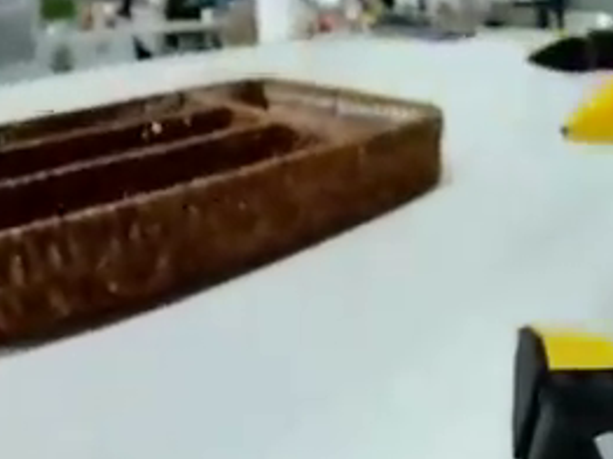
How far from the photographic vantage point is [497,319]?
0.21m

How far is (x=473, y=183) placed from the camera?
0.35 metres

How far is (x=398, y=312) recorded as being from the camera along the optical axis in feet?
0.73

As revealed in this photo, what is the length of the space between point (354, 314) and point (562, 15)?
1887 millimetres

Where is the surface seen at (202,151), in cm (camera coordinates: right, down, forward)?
(-7.0, -5.3, 32.7)

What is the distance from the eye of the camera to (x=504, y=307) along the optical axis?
8.66 inches

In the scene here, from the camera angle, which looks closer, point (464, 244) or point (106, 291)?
point (106, 291)

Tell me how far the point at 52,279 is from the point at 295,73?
0.70 meters

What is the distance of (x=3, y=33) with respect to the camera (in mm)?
1881

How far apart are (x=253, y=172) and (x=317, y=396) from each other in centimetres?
12.3

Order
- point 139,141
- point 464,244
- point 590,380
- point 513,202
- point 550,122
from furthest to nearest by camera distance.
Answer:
point 550,122 → point 139,141 → point 513,202 → point 464,244 → point 590,380

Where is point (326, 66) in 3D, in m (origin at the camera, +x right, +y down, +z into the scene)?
(0.042, -0.294, 0.875)

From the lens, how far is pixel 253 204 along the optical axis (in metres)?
0.26

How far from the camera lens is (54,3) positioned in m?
2.63

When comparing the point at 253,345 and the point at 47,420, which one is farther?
the point at 253,345

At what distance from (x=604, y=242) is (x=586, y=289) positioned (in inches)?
2.22

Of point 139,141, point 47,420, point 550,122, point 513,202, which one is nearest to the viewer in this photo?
point 47,420

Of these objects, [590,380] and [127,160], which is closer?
[590,380]

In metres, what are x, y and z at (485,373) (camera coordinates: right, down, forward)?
(0.071, 0.058, 0.182)

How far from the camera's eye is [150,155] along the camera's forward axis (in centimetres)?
30.3

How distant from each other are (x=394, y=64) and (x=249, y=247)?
0.72m

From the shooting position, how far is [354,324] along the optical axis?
0.22 m

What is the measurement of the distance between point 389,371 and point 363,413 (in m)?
0.03
